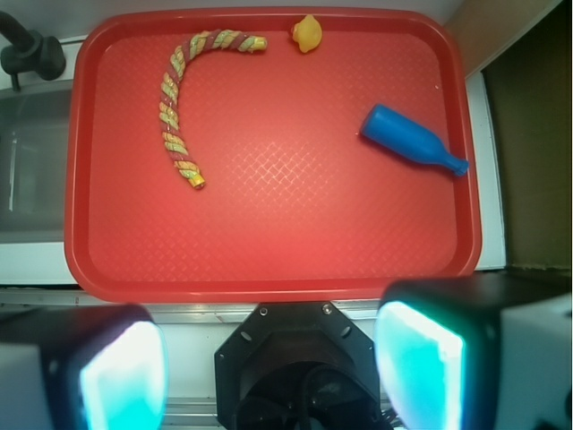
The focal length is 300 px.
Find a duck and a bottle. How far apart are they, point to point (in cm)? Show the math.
Duck: pixel (306, 33), depth ~ 29.3 cm
Bottle: pixel (412, 140), depth ~ 27.9 cm
Gap in the image plane ~ 15.1 cm
Depth gap = 29.3 - 27.9 = 1.4 cm
Straight-line distance = sqrt(gap in the image plane**2 + depth gap**2) = sqrt(15.1**2 + 1.4**2) = 15.2 cm
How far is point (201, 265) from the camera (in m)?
0.288
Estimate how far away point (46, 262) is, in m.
0.285
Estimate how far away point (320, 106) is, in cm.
30.6
